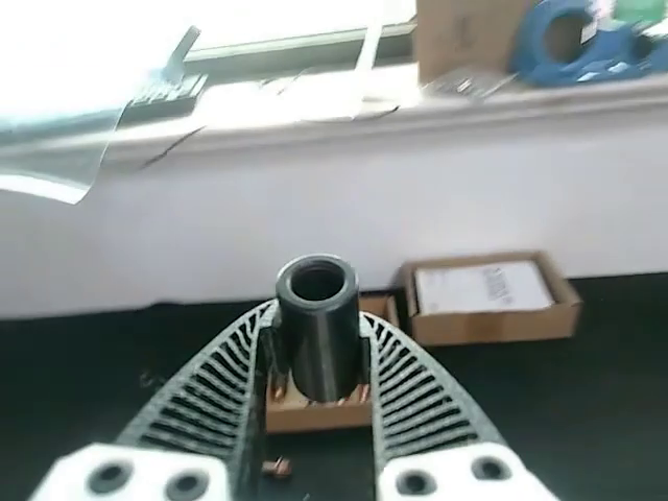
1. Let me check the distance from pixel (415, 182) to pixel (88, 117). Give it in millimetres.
391 millimetres.
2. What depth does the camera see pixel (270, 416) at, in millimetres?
468 millimetres.
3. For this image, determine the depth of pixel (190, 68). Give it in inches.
24.1 inches.
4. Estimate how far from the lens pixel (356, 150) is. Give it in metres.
0.558 metres.
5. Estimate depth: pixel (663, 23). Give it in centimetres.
46.0 centimetres.
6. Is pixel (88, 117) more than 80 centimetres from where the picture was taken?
No.
